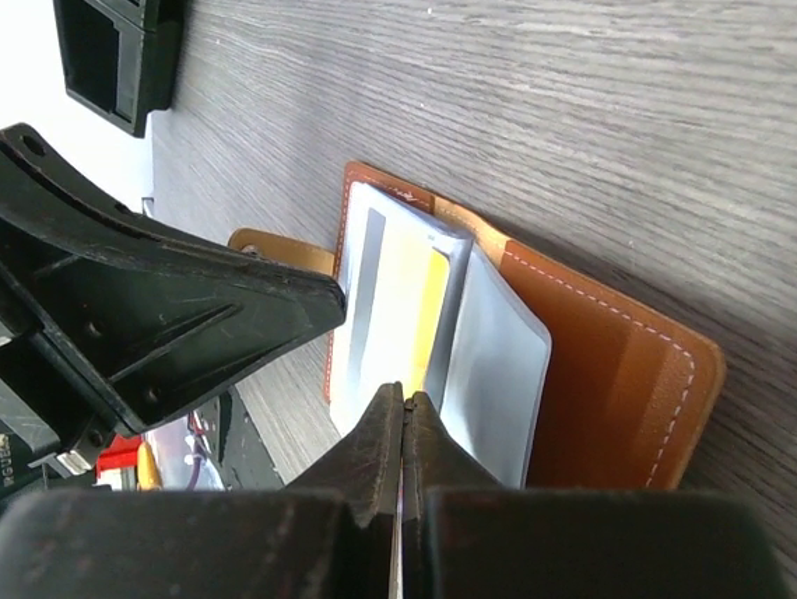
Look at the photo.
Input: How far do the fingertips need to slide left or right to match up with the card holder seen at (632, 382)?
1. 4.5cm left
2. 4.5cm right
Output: 2.
